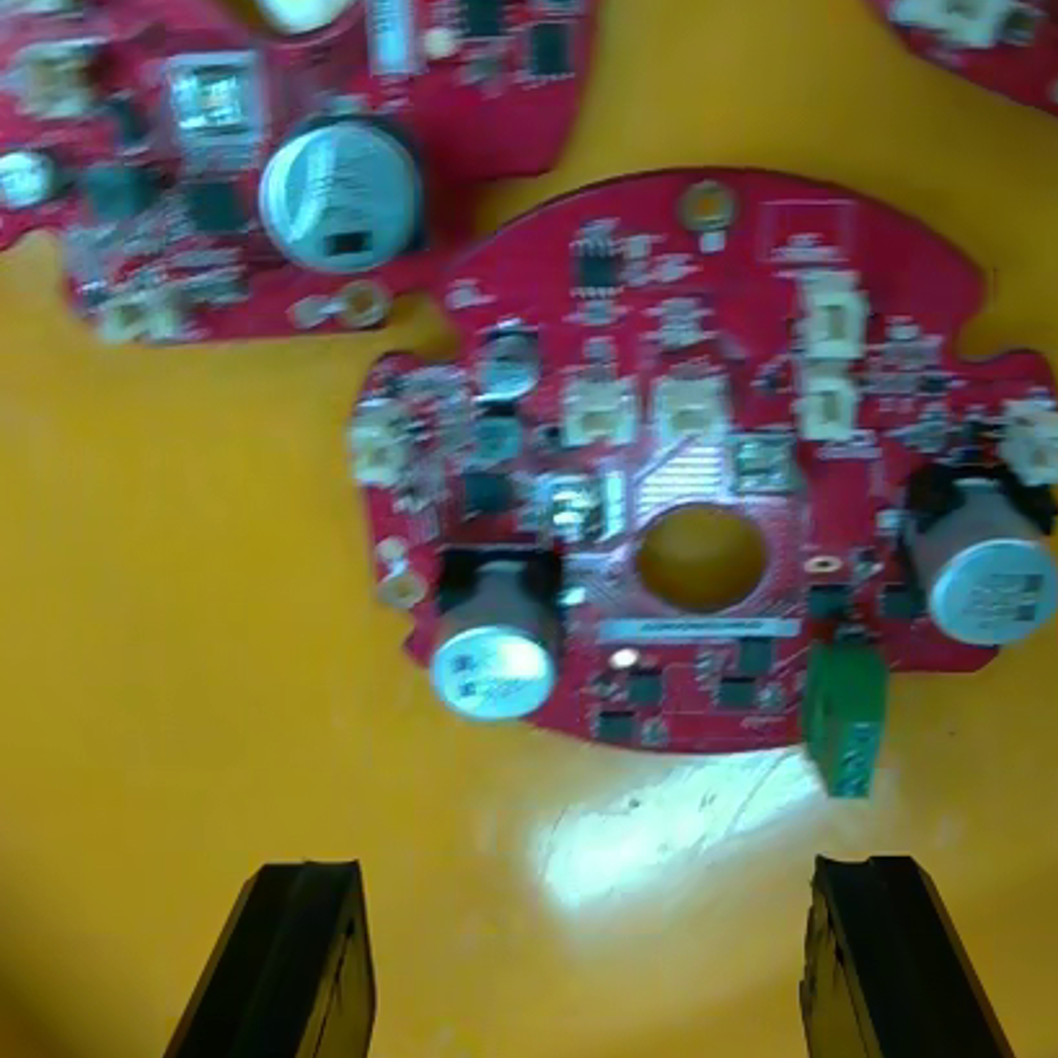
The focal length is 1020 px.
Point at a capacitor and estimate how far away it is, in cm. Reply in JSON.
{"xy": [347, 192], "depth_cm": 11.0}
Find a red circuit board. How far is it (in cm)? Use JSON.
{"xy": [606, 285], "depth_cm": 12.2}
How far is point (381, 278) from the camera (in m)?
0.130
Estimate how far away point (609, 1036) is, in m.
0.180
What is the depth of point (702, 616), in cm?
14.4
